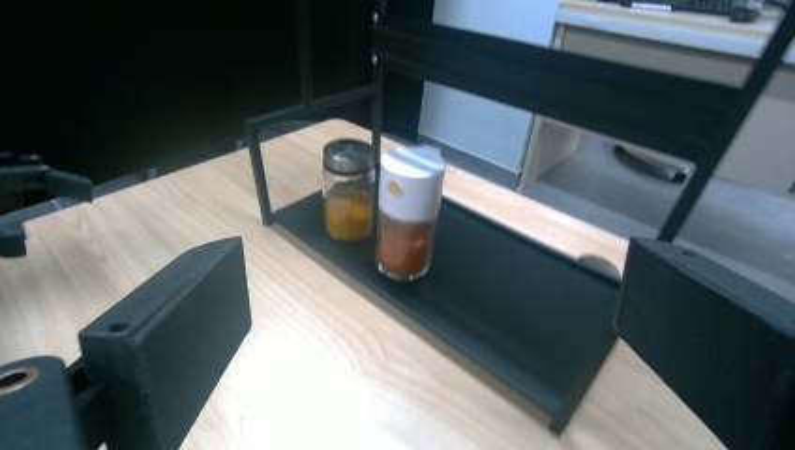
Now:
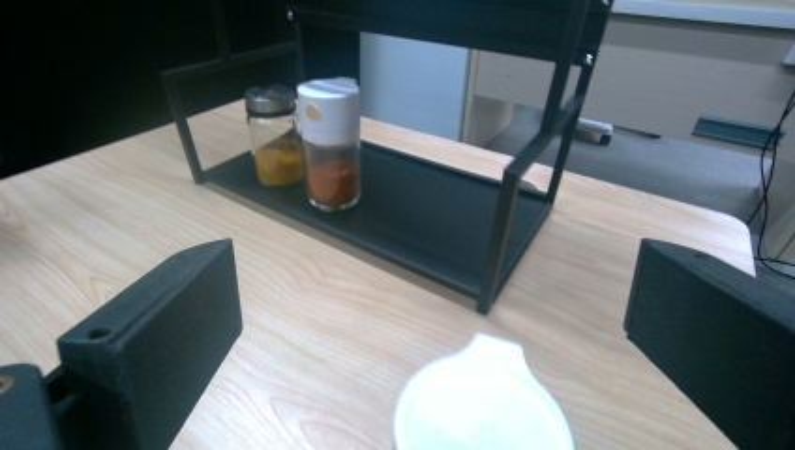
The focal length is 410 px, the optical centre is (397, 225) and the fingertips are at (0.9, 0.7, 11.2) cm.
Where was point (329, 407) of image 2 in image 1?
out of view
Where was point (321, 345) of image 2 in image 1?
[380, 447]
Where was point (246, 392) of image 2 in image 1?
out of view
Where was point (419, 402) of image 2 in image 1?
out of view
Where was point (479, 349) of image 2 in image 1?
out of view
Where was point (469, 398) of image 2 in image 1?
out of view
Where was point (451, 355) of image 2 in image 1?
out of view
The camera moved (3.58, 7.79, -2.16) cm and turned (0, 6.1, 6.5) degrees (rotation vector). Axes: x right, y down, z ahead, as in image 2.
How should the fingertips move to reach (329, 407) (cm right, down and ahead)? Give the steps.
Same point in image 1: out of view, so can't triangulate
Depth ~ 29.3 cm
Right of the camera ~ -4.9 cm
Down from the camera ~ 13.2 cm
Offset = (right, down, depth) - fingertips = (-4.9, 13.2, 29.3) - (0.9, 0.7, 11.2) = (-5.8, 12.5, 18.1) cm
Would the fingertips close on that exact spot? no
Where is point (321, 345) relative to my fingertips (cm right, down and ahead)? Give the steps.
Same point in image 1: (380, 447)
Lens distortion: small
Without the rotation = (380, 447) rotated by (0, -6.1, -6.5) degrees = (362, 452)
Parallax in y = 452 - 345 = 107 px
Pixels from centre = 452 - 225 = 227 px
Depth = (focal length * move down - pixels from centre * move ahead) / parallax = (410 * 7.79 - 227 * (-2.16)) / 107 = (3193.9 - (-490.32)) / 107 = 3684.22 / 107 = 34.4 cm
Right of the camera = (x - centre x) * depth / focal length = (321 - 397) * 34.4 / 410 = -6.4 cm
Down from the camera = (y - centre y) * depth / focal length = (345 - 225) * 34.4 / 410 = 10.1 cm
Offset = (right, down, depth) - fingertips = (-6.4, 10.1, 34.4) - (0.9, 0.7, 11.2) = (-7.3, 9.4, 23.2) cm
Would the fingertips close on that exact spot? no
